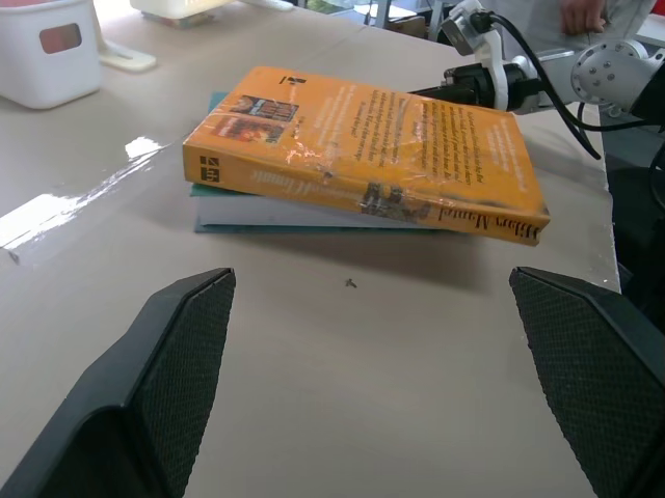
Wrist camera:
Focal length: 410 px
[request] Let me know the depth of the thinner teal book @ 312,213. Give it in inches. Just the number.
[reply] 10.5
[request] Let me know the depth of the point at 529,87. Give it in inches. Just the number.
[reply] 14.9
[request] Let me know the depth of the point at 557,87. Give it in inches. Just the number.
[reply] 15.1
[request] Let me know the depth of the point at 209,276. Give it in inches. Just the number.
[reply] 3.6
